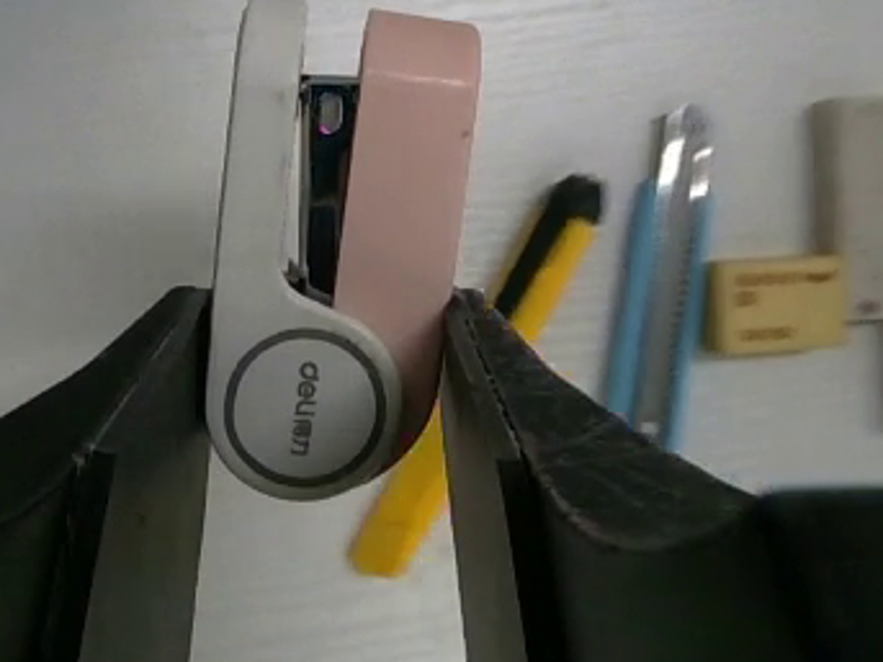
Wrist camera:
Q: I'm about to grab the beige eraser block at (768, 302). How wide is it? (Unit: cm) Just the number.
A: 2.2
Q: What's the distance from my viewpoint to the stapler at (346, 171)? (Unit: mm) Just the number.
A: 133
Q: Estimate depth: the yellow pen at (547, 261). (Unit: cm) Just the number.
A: 22.7
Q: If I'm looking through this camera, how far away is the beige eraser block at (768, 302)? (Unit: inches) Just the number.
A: 9.2
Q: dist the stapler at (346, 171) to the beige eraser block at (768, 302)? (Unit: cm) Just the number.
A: 14.2
